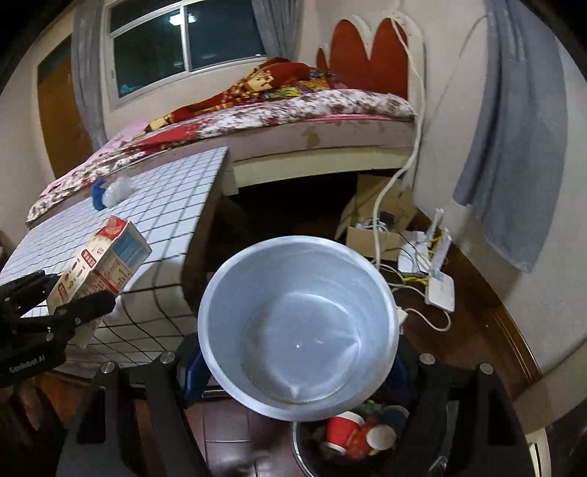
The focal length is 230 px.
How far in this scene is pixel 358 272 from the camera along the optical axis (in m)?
0.10

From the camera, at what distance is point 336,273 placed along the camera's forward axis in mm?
113

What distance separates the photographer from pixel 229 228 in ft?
2.16

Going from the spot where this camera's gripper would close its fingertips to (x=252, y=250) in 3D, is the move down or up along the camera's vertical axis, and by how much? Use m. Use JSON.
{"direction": "up", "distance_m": 0.038}

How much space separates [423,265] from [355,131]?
52.2 cm

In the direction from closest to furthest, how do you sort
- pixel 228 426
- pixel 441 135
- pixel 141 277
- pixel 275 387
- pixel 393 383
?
pixel 393 383 → pixel 275 387 → pixel 141 277 → pixel 228 426 → pixel 441 135

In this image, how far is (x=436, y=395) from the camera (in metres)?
0.05

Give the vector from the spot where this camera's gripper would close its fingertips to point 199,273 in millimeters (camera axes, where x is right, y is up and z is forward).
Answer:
(-101, 15, 91)

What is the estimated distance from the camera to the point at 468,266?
63.4cm

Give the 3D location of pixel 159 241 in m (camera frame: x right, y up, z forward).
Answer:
(-0.166, 0.014, 0.239)

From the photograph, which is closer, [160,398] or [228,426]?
[160,398]

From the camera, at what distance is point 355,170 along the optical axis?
790mm

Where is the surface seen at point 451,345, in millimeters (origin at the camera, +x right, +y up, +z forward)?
(455, -269, 503)

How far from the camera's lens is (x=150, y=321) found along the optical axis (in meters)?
0.20

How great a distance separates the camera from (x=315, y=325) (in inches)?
4.54

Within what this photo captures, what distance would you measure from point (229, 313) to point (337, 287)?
57mm

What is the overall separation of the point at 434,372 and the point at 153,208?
0.41 m

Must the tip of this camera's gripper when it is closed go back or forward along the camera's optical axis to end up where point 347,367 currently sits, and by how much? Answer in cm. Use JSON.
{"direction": "back", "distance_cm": 3.0}

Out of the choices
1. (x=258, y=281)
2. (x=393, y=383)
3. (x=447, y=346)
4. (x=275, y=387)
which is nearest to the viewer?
(x=393, y=383)

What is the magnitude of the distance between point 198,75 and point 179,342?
2.21 metres

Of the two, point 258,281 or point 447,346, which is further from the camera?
point 447,346

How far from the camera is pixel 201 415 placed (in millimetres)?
425

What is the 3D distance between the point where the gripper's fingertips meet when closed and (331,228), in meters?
0.86

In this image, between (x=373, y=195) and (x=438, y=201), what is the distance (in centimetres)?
28.5

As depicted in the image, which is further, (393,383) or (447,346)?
(447,346)

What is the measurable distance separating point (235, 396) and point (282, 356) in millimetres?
43

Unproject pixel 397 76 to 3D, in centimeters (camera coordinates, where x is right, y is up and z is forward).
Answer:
(42.3, 73.1, 64.8)
